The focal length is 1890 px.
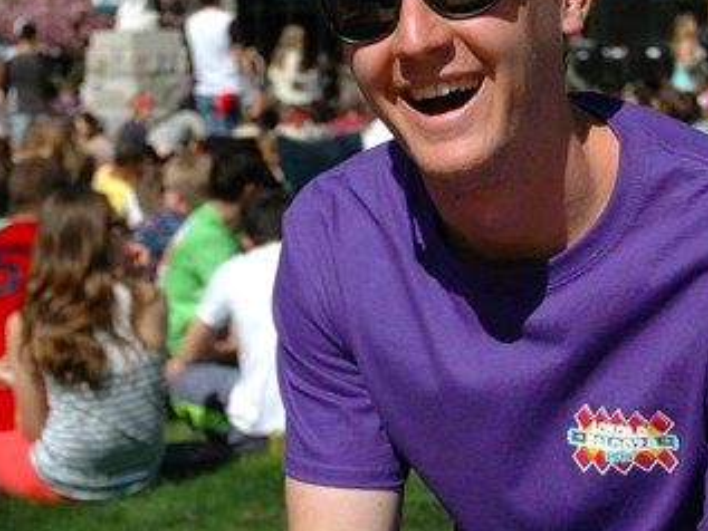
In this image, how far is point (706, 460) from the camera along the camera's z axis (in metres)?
2.13

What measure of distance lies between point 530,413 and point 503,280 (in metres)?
0.16

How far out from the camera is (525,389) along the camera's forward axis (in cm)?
214

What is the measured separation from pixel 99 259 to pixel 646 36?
28936 mm

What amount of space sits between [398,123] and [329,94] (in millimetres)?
23320

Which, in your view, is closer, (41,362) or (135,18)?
(41,362)

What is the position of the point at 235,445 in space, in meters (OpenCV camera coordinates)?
(-0.47, 0.72, 7.57)

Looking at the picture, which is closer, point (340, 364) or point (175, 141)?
point (340, 364)

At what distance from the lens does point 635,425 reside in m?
2.13

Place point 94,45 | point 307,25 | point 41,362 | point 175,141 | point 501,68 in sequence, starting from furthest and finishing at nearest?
point 307,25, point 94,45, point 175,141, point 41,362, point 501,68

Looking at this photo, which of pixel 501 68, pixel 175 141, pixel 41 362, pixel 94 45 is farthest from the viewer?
pixel 94 45

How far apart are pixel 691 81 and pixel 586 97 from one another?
16.3 meters

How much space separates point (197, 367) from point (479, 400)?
6.01 metres

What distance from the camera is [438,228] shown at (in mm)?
2316

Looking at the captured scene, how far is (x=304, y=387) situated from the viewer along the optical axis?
94.5 inches

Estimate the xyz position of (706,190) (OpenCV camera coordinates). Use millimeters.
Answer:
(392, -83, 2151)

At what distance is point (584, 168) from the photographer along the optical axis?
2.23 m

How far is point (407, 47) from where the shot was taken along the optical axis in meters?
2.06

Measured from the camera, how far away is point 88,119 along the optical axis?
1629cm

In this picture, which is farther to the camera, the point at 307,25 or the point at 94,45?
the point at 307,25

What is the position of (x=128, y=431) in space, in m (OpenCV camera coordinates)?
(-0.79, 0.59, 6.64)

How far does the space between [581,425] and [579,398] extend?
1.3 inches

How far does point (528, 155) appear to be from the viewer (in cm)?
216
